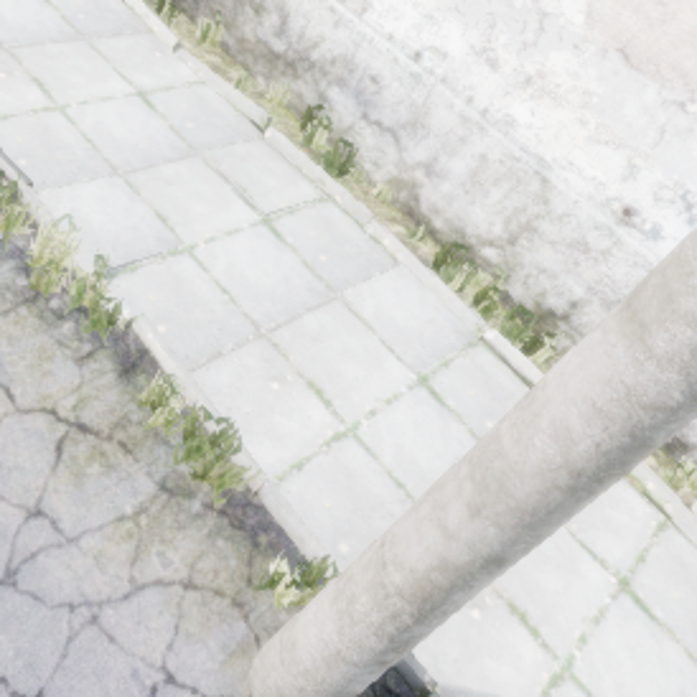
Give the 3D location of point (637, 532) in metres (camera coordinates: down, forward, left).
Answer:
(1.35, 7.15, -2.16)

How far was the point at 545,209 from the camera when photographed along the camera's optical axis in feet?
25.4

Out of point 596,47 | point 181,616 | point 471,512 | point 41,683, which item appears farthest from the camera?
point 596,47

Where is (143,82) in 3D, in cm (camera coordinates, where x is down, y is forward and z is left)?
(-280, 804, 215)

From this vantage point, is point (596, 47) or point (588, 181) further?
point (588, 181)

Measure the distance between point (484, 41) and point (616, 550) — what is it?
14.3ft

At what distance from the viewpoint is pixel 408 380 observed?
7017 millimetres

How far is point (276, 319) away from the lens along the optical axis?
673 cm

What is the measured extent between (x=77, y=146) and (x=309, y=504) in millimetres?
3755

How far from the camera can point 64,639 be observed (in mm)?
4413

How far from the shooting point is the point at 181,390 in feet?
18.3

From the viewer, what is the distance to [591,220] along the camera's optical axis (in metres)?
7.54

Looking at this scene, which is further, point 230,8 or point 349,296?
point 230,8

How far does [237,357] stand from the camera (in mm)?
6261

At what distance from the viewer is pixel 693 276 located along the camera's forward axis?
2606mm

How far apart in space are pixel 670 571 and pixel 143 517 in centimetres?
417

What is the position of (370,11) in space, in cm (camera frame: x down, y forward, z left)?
(-341, 795, -21)

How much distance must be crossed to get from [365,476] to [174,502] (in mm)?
1500

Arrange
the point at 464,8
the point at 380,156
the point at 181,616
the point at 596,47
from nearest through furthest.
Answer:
the point at 181,616 → the point at 596,47 → the point at 464,8 → the point at 380,156

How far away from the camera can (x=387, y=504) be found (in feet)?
20.0

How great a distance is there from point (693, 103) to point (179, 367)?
452 centimetres

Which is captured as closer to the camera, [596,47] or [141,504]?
[141,504]

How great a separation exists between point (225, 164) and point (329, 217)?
1.15 meters
